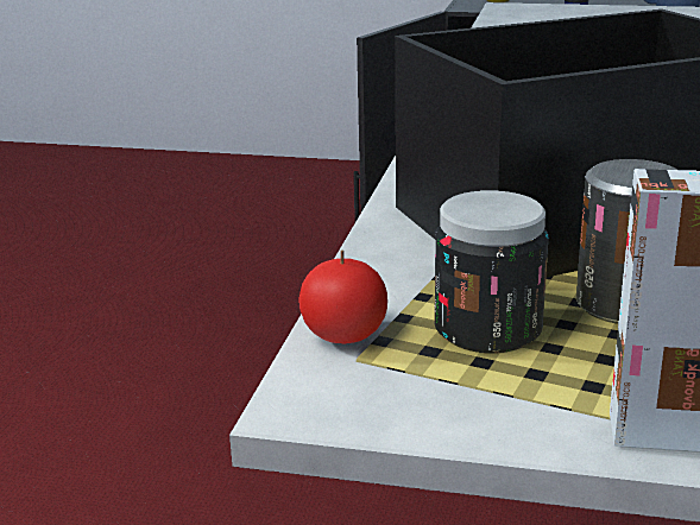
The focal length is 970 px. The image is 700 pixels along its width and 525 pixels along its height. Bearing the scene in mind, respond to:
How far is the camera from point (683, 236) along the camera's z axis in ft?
1.734

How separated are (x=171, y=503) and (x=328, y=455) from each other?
1.215 metres

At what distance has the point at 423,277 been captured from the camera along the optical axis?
821mm

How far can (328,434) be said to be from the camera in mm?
616

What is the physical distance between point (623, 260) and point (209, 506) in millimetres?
1201

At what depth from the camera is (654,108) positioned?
2.572 feet

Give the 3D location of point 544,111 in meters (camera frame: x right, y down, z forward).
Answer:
(0.151, -0.117, 0.746)

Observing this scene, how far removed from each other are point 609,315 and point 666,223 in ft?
0.696

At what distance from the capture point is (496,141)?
0.748 meters

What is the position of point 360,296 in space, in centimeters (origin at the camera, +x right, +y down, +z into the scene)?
(0.8, 2.4, 68.5)

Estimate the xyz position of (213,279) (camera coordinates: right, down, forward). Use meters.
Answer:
(-0.363, 0.046, 2.586)

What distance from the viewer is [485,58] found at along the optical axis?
0.929m

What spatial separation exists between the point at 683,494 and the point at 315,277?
28.6cm

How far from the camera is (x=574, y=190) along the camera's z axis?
2.579 ft

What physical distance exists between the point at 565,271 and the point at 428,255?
0.122m

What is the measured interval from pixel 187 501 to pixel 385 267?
3.448 ft

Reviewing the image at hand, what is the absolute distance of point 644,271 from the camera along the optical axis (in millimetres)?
541

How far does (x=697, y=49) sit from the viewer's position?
940mm
